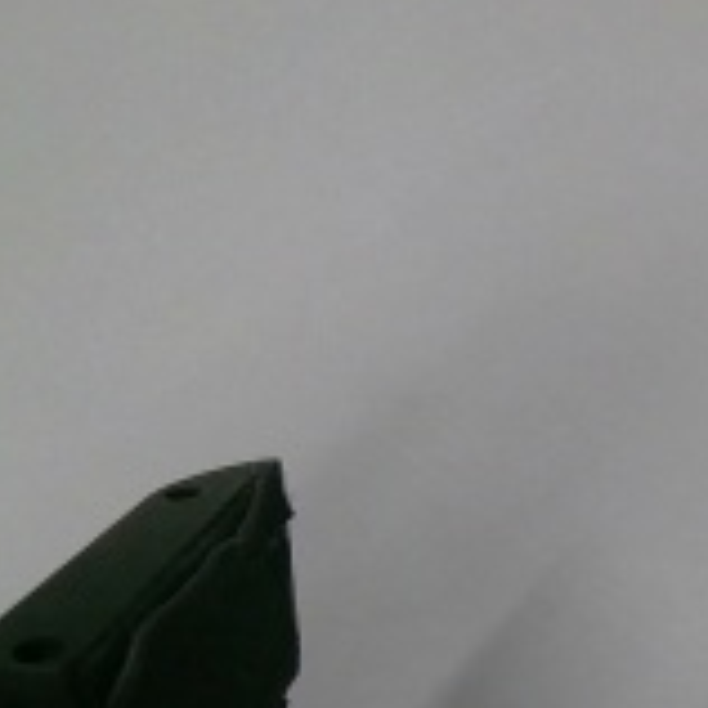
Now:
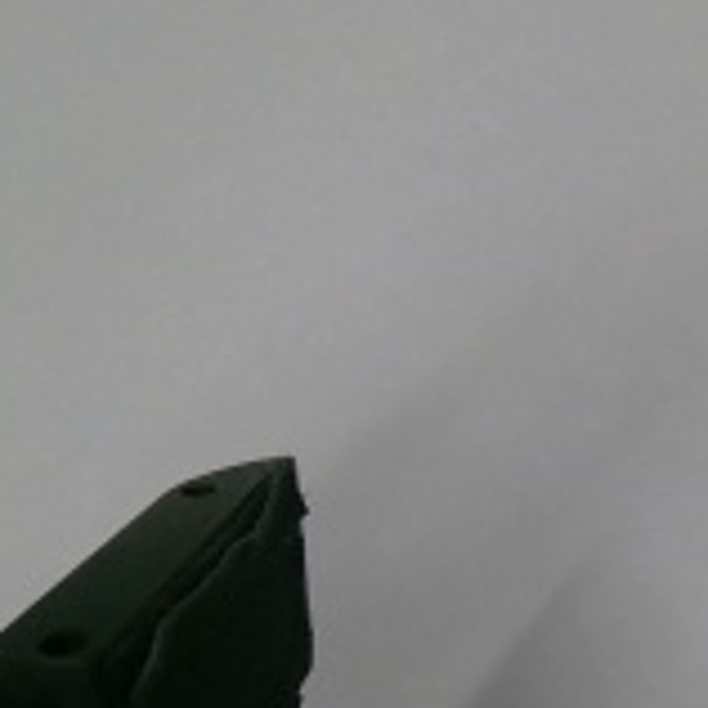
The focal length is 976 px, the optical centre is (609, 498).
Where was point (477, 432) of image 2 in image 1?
[574, 281]
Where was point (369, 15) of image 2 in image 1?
out of view
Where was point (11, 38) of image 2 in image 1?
out of view
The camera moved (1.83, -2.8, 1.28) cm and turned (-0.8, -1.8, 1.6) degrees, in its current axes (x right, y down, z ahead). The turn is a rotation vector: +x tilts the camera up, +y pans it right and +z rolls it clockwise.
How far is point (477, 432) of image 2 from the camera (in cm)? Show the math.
Same point in image 1: (574, 281)
Lens distortion: small
Without the rotation = (574, 281) rotated by (0.8, 1.8, -1.6) degrees = (598, 267)
Parallax in y = 267 - 432 = -165 px
Pixels from centre = 267 - 498 = -231 px
Depth = (focal length × move down - pixels from centre × move ahead) / parallax = (976 × (-2.8) - (-231) × 1.28) / (-165) = (-2732.8 - (-295.68)) / (-165) = -2437.12 / (-165) = 14.8 cm
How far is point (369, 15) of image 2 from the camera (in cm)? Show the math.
Same point in image 1: out of view, so can't triangulate
Depth by eye ≈ 18.7 cm
